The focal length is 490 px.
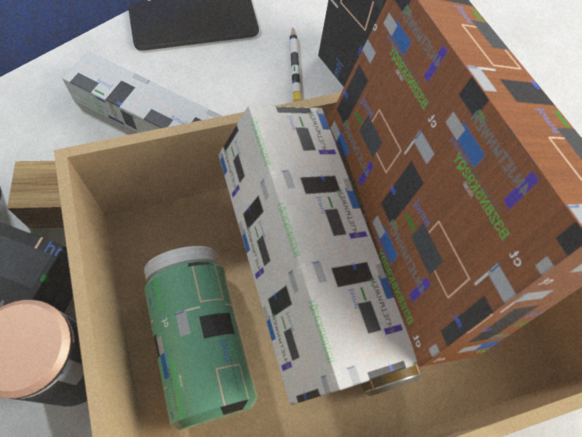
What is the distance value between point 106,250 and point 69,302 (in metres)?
0.061

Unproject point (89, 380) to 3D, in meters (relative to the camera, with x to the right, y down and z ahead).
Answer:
(-0.136, 0.109, 0.333)

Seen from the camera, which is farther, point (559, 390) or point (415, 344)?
point (559, 390)

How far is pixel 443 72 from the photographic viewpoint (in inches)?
11.91

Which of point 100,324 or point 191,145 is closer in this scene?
point 100,324

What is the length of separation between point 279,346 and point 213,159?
7.66 inches

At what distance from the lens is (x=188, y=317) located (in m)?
0.399

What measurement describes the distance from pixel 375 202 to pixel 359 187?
25 mm

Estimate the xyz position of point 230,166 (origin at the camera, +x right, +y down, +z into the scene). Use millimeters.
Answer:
(-49, -42, 403)

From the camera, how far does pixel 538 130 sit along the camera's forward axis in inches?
10.52

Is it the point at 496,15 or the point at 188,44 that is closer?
the point at 188,44

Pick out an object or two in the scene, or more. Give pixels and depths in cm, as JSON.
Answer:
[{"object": "cube", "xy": [36, 194], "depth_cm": 45.8}, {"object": "phone", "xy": [190, 22], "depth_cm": 60.8}, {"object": "box", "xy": [129, 96], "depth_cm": 52.1}, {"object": "pen", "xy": [295, 66], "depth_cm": 59.1}]

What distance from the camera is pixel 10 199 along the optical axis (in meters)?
0.455

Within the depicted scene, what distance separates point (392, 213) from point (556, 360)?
9.89 inches

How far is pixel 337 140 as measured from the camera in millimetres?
422

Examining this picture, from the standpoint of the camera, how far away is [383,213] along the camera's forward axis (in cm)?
36.5

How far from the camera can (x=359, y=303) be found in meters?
0.334

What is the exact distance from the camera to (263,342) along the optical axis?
1.531ft
